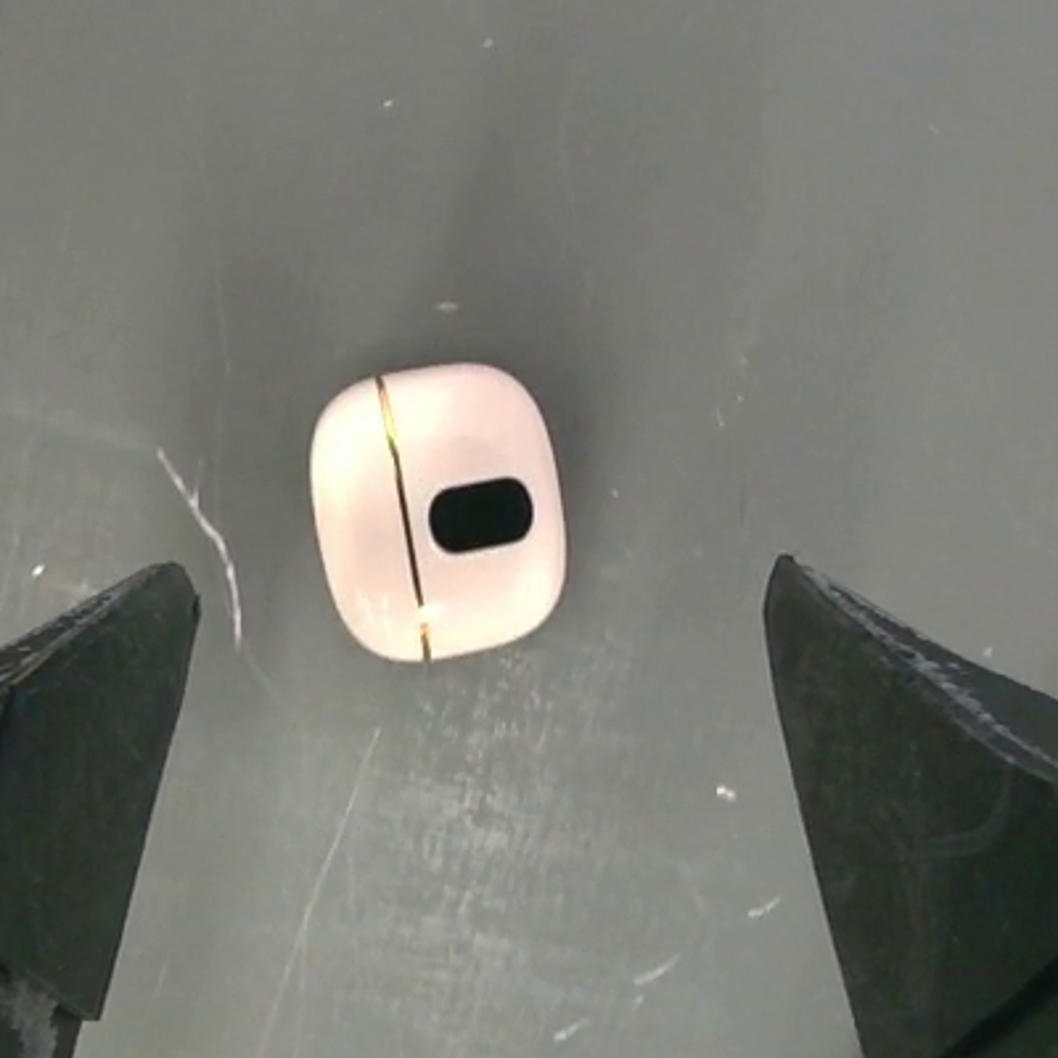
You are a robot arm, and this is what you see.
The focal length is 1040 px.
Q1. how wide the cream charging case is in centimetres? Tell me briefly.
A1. Maybe 4.4 cm.

